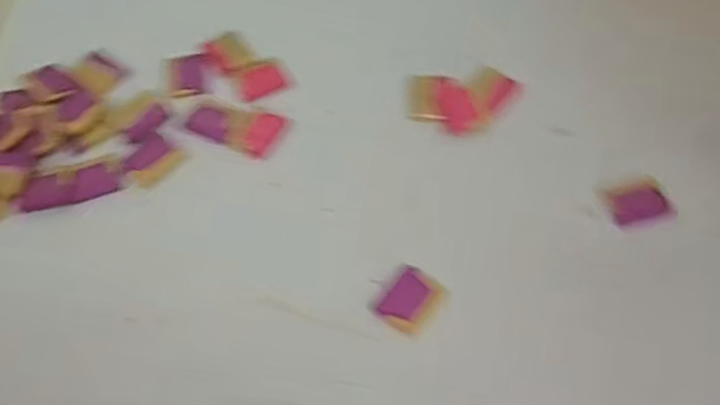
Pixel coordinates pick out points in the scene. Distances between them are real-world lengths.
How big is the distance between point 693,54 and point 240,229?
0.36 metres

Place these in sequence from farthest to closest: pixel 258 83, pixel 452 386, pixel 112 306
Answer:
pixel 258 83, pixel 112 306, pixel 452 386

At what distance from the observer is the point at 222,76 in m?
0.56

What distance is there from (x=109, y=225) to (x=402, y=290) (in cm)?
21.1

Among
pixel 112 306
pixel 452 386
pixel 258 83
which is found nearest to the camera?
pixel 452 386

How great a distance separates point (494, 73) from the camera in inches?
21.07

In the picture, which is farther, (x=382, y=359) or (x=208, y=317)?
(x=208, y=317)

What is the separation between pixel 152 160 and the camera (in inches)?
20.40

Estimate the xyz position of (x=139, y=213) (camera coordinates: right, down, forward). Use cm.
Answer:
(-15.6, 0.8, 49.7)

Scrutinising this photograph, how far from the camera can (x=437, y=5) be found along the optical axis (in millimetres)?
595

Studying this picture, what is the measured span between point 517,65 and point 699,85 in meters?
0.13

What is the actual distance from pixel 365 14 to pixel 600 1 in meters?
0.19

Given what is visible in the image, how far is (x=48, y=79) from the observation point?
1.811 ft

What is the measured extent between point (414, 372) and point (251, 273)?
0.14 m

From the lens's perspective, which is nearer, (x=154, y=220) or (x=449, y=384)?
(x=449, y=384)

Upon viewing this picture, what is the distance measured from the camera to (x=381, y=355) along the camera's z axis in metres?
0.43

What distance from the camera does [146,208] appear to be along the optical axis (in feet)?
1.64

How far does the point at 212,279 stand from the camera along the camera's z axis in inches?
19.10

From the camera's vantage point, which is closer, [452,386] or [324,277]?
[452,386]

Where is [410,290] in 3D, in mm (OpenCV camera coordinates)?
(33, 56, 448)

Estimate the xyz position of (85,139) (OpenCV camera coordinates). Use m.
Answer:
(-0.205, -0.047, 0.522)

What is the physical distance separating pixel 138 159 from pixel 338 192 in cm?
15.1

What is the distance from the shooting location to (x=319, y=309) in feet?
1.60
